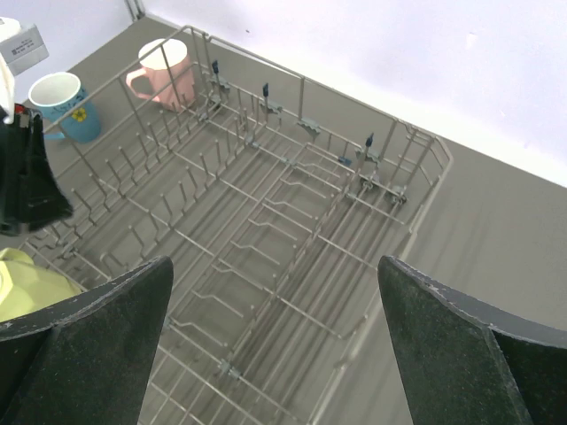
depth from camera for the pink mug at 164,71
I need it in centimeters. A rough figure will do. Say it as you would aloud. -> sixty-one centimetres
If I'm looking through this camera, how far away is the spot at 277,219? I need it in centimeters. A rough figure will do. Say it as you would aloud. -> fifty-five centimetres
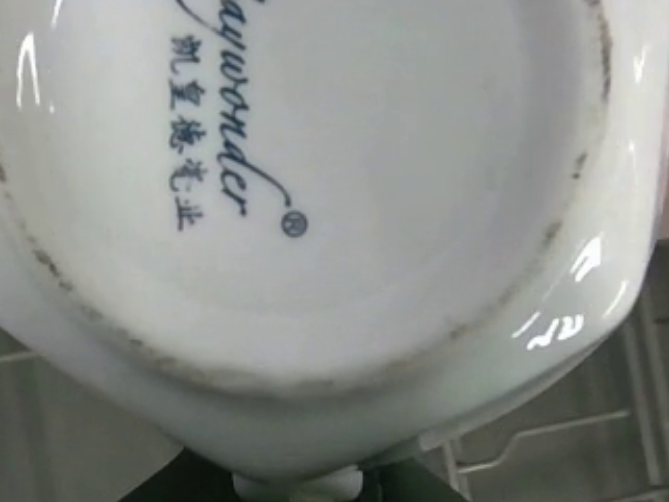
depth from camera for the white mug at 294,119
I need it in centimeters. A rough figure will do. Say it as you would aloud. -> seven centimetres
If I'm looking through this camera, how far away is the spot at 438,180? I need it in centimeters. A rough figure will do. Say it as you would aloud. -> seven centimetres
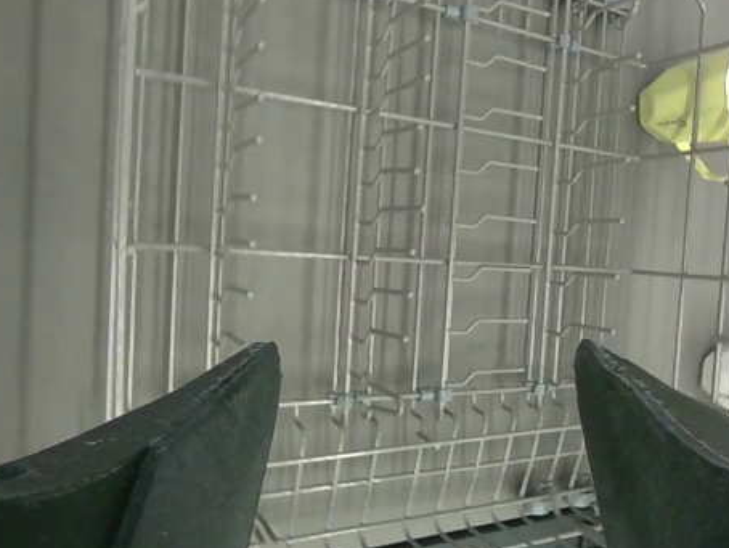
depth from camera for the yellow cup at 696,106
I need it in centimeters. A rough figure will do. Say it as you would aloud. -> fifty-three centimetres
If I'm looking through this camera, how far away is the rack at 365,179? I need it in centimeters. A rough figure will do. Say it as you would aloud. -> fifty centimetres
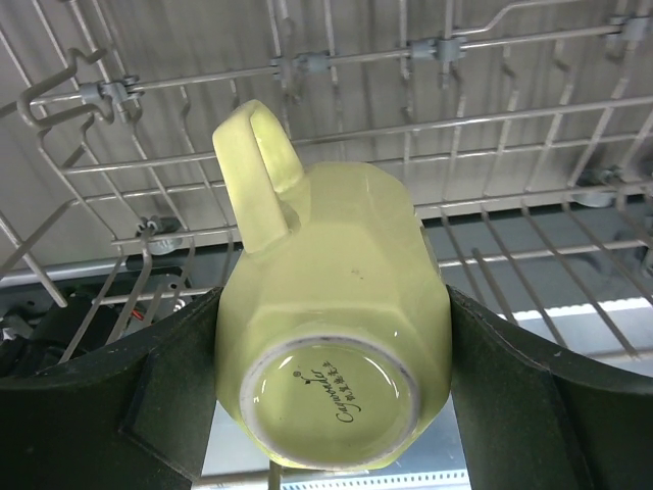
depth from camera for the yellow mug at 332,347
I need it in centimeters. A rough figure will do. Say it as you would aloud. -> ten centimetres
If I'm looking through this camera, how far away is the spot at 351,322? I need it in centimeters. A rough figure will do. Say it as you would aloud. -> ten centimetres
